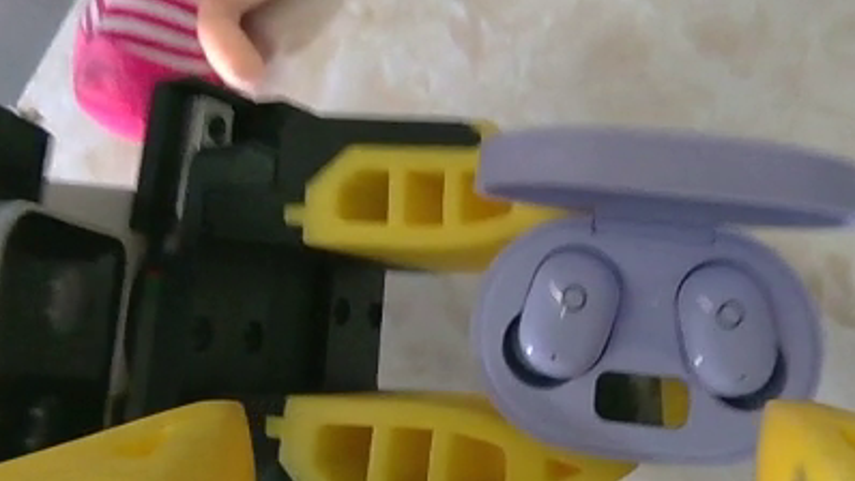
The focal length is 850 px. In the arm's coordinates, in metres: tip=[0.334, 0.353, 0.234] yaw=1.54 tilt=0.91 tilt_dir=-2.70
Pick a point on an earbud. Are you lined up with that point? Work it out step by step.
Earbud: pixel (729, 336)
Where the gripper would land if lowered vertically: (667, 434)
Offset right in the image ≈ 0.013 m
Offset up in the image ≈ 0.014 m
Image right, in the arm's axes = (cos(yaw), sin(yaw)) = (cos(1.54), sin(1.54)) = (0.031, 1.000)
Image up, in the arm's axes = (-sin(yaw), cos(yaw)) = (-1.000, 0.031)
Move = offset right × image right + offset up × image up = 0.013 × (0.031, 1.000) + 0.014 × (-1.000, 0.031) = (-0.014, 0.013) m
New position = tip + move = (0.334, 0.353) + (-0.014, 0.013) = (0.320, 0.366) m
Length of the move = √((-0.014)² + 0.013²) = 0.019 m
Lined up (within 0.02 m)? 0.019 < 0.02, so yes
